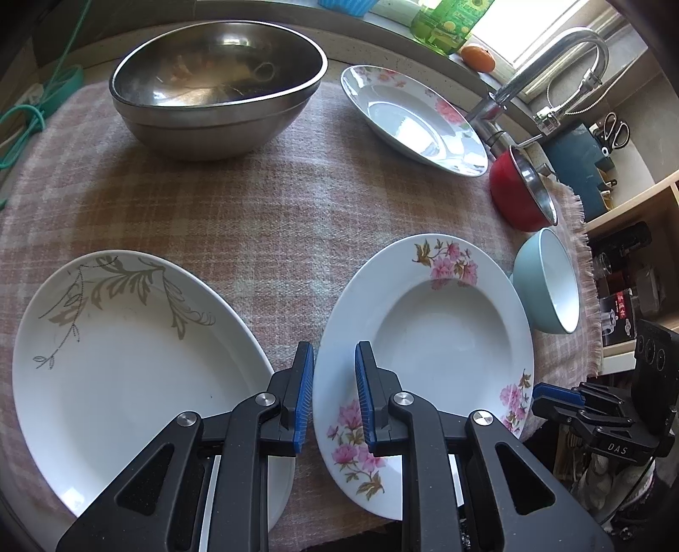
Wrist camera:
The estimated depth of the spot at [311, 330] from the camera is 14.7 centimeters.
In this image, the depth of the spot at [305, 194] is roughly 16.8 centimeters.
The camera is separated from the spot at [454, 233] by 20.6 centimeters.
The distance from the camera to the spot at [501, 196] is 23.1 centimeters.
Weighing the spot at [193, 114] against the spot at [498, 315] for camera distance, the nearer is the spot at [193, 114].
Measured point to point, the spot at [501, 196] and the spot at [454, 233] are 9.7 centimeters apart.
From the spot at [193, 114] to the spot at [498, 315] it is 23.2 centimeters.
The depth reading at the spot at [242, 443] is 6.0 centimeters.
